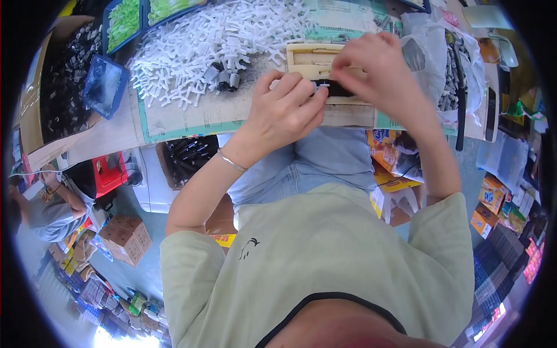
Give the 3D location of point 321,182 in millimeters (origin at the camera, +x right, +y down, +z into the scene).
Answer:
(78, 16, 348)

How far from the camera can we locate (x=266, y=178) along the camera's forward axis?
0.373 metres

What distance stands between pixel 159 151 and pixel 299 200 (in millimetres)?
610

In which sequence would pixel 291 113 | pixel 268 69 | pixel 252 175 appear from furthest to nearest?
pixel 252 175 → pixel 268 69 → pixel 291 113

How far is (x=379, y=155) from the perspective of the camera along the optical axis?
28.98 inches

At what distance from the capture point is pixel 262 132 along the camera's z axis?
0.215 meters

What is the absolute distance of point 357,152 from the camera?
0.334m

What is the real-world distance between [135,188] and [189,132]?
2.822 feet

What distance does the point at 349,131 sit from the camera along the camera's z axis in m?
0.301

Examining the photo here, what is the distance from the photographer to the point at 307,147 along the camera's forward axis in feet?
1.156

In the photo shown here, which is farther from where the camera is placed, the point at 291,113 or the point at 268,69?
the point at 268,69

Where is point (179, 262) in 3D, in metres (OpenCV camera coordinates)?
(-0.145, 0.124, 0.198)

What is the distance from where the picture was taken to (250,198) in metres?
0.399

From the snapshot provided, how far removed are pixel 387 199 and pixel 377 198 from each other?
64 mm

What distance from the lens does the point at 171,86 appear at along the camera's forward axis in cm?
23.3

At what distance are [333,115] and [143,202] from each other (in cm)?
107.4

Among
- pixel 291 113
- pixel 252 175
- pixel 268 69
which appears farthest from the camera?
pixel 252 175

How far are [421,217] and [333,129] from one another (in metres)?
0.213

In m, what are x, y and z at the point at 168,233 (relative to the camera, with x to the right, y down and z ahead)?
(-0.204, 0.106, 0.260)

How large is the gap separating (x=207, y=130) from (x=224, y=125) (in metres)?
0.031

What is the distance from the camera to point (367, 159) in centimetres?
36.2
